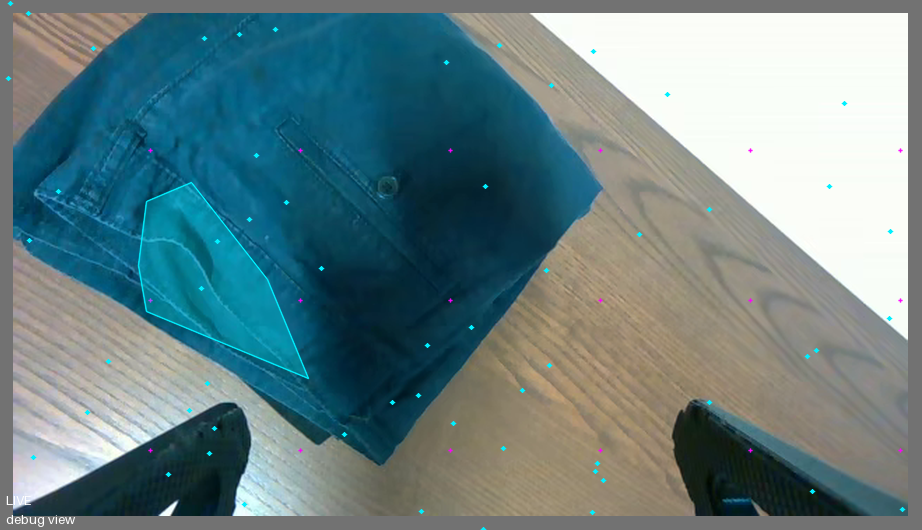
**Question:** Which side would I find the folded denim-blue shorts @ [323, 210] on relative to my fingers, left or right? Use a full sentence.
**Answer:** The folded denim-blue shorts @ [323, 210] lies to the gripper's left.

